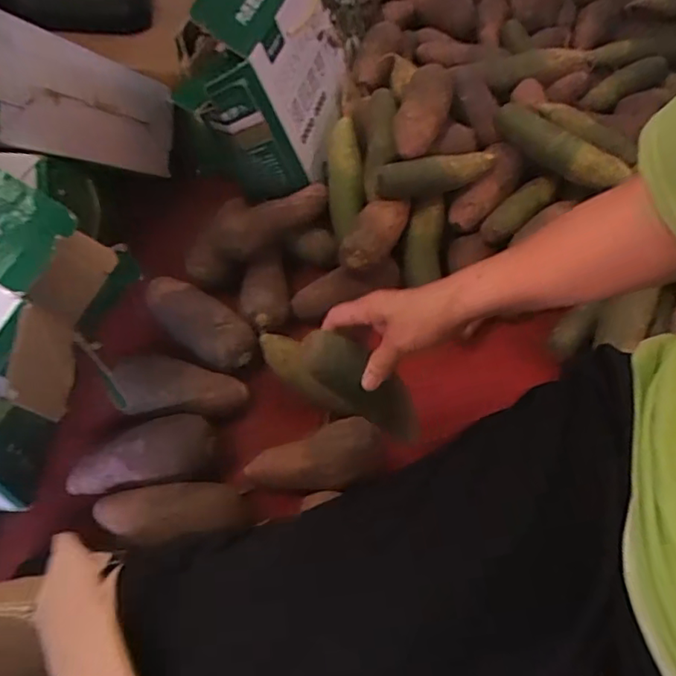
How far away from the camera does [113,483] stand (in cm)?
69.4

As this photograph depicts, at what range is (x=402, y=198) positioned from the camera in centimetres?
83.0

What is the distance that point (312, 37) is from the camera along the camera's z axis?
911 millimetres

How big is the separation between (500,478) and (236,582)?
0.527 feet

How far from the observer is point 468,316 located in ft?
1.584

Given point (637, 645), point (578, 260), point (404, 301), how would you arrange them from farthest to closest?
point (404, 301) > point (578, 260) > point (637, 645)

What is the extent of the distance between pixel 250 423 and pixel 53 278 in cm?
28.9

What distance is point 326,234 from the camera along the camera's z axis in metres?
0.913

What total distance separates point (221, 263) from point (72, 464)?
326 millimetres

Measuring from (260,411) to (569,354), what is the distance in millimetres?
416

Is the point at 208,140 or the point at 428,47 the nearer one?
the point at 208,140

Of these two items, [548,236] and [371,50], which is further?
[371,50]

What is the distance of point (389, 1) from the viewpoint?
3.636 feet

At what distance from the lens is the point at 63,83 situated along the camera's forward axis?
0.745 metres

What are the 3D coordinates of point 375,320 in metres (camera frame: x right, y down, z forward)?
(0.033, -0.015, 0.520)

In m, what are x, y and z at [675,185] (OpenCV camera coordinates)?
(0.195, -0.088, 0.340)

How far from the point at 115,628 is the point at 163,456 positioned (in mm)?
454

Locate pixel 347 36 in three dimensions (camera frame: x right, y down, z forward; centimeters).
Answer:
(1.6, -51.4, 100.2)

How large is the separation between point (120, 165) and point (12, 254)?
41.0 cm

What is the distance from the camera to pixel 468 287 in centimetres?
47.4

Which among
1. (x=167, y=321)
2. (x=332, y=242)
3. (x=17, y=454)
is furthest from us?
(x=332, y=242)

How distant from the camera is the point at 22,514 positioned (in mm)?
711
